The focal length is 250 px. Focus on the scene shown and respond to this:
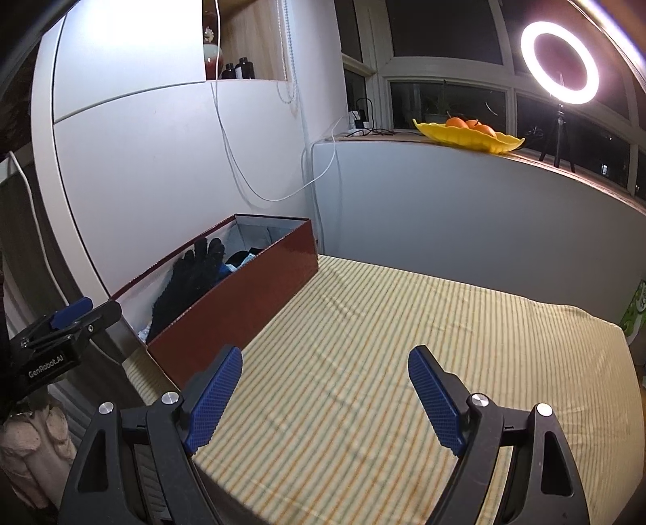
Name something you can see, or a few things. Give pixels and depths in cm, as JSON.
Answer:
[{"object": "striped bed", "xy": [404, 343], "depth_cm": 28.7}]

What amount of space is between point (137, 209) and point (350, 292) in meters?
0.38

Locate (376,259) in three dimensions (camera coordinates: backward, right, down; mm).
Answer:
(-745, 161, -64)

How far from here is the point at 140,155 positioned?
28.3 centimetres

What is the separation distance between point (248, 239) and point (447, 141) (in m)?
0.51

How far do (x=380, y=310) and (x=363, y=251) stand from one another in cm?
43.5

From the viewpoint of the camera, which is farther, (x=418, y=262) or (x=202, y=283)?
(x=418, y=262)

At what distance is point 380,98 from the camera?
1.02 meters

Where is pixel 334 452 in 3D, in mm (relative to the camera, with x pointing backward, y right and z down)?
(-190, 10, 158)

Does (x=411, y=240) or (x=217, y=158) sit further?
(x=411, y=240)

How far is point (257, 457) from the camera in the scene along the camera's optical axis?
189 millimetres

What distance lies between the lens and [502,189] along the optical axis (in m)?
0.45

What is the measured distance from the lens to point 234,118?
0.42 m

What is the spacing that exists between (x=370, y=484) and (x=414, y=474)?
1.55 inches

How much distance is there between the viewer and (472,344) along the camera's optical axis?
0.27 meters

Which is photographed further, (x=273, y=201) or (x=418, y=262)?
(x=418, y=262)

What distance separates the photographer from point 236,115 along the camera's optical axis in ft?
1.38

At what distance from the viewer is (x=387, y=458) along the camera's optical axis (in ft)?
0.58
